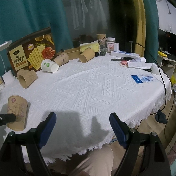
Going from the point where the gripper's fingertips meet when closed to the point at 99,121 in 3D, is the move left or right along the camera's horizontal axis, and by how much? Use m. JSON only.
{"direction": "right", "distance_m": 0.036}

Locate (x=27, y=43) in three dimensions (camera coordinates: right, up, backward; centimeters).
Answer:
(-35.1, 26.9, -34.5)

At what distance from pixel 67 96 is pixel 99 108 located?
0.347ft

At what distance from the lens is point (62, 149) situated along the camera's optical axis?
12.8 cm

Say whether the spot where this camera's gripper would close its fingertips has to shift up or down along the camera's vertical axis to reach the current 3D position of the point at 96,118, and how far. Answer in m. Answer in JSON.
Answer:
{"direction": "down", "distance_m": 0.030}

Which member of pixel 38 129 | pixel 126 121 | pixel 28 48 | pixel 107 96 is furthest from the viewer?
pixel 28 48

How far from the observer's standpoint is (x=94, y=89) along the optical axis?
0.855 ft

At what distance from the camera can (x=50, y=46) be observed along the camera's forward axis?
0.421m

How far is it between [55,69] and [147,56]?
38.08 inches

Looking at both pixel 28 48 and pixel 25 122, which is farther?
pixel 28 48

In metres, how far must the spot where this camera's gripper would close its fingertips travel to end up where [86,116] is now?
0.067

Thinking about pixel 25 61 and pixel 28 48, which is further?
pixel 25 61

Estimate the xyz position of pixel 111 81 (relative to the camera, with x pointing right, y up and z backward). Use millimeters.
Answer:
(82, 23, -286)

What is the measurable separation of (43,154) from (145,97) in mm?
309

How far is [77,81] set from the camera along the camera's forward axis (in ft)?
1.012

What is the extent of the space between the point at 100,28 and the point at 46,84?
100.0cm

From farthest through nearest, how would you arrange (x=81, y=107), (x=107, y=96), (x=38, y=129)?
(x=107, y=96)
(x=81, y=107)
(x=38, y=129)

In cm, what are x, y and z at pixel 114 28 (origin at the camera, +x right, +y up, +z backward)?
(39.6, 85.0, -92.1)

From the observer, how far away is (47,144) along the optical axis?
0.438ft

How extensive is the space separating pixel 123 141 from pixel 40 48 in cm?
54.6

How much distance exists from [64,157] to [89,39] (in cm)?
106.6

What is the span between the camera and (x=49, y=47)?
0.418 m

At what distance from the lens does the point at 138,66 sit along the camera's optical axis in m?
0.338

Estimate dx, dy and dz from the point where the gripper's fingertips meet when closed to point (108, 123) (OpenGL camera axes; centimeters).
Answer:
(5.4, -3.7, -4.0)

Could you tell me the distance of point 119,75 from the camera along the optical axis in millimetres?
310

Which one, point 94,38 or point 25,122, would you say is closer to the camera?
point 25,122

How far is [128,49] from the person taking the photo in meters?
0.447
